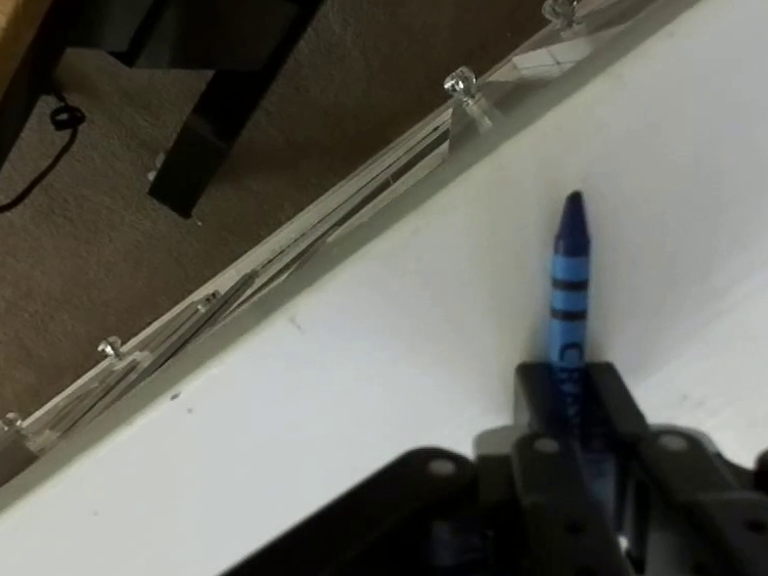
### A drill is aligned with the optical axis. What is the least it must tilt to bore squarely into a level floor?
16 degrees.

